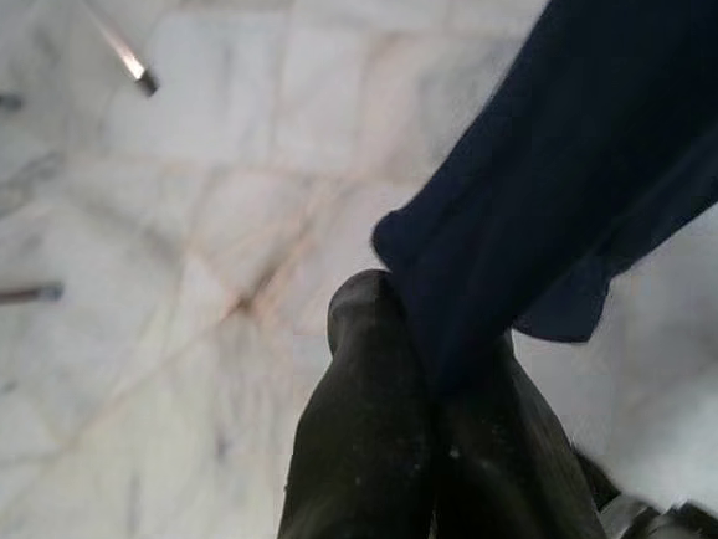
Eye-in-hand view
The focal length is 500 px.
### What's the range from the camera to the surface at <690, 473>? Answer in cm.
~57.1 cm

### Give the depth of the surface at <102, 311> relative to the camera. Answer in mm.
~846 mm

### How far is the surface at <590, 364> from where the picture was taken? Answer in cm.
~62.4 cm

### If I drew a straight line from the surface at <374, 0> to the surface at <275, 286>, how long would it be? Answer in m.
~0.506 m

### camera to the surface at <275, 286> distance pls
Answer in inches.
~30.5 in

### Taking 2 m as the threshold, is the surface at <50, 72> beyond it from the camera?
No

